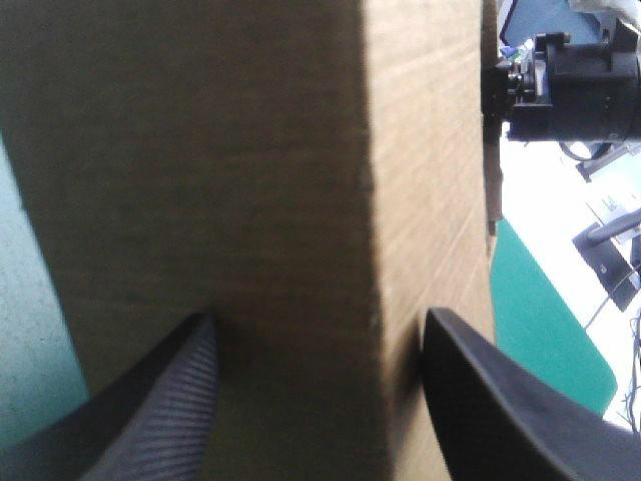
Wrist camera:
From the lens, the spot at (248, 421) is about 0.123 m away.
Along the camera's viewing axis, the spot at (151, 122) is 0.111 m out.
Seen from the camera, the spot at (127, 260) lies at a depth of 0.126 m.
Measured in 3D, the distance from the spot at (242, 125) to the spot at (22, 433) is 0.336 m.
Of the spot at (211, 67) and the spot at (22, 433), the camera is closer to the spot at (211, 67).
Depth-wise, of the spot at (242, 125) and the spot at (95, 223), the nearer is the spot at (242, 125).
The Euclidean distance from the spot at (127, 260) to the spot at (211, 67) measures 0.055 m.
